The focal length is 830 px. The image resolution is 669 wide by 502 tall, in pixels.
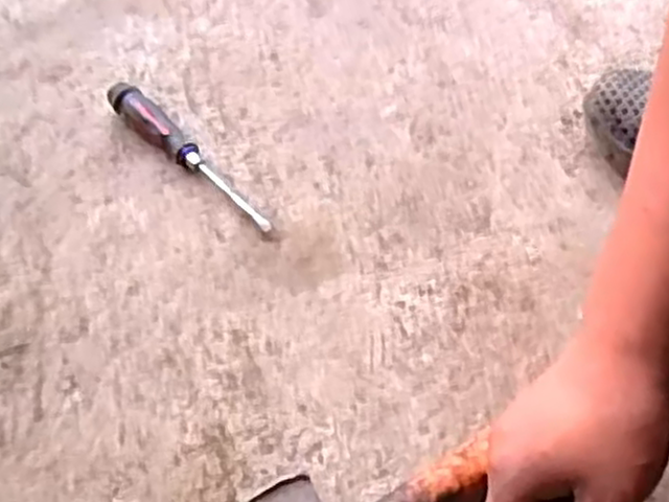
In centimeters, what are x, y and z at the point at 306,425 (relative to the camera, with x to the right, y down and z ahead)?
(-1.7, 10.7, 51.3)

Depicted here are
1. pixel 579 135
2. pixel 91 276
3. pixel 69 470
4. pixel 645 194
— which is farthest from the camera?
pixel 579 135

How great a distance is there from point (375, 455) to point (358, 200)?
20.2 cm

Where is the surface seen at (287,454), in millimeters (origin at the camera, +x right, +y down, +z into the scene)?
(-28, 123, 504)

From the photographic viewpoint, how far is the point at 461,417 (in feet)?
1.698

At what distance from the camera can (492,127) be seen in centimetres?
67.0

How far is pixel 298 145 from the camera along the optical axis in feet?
2.138

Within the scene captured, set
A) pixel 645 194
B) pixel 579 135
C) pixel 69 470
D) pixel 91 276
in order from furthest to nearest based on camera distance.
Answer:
pixel 579 135, pixel 91 276, pixel 69 470, pixel 645 194

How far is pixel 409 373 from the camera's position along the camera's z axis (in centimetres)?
53.2

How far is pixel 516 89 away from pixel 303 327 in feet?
0.958

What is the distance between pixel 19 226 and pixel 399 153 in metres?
0.287

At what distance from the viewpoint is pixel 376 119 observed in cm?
67.0

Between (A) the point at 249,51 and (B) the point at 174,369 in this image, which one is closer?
(B) the point at 174,369

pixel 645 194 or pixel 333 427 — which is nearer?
pixel 645 194

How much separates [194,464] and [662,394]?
0.269 meters

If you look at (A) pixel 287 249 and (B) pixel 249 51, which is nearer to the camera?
(A) pixel 287 249

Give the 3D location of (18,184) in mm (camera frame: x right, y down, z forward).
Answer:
(-237, -50, 630)

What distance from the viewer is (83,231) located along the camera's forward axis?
1.984 feet

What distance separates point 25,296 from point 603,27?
21.21 inches

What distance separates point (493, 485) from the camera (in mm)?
419

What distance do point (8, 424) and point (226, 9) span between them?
408 mm

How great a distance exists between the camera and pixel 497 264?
0.584 meters

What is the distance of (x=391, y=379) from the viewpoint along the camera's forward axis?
0.530 m
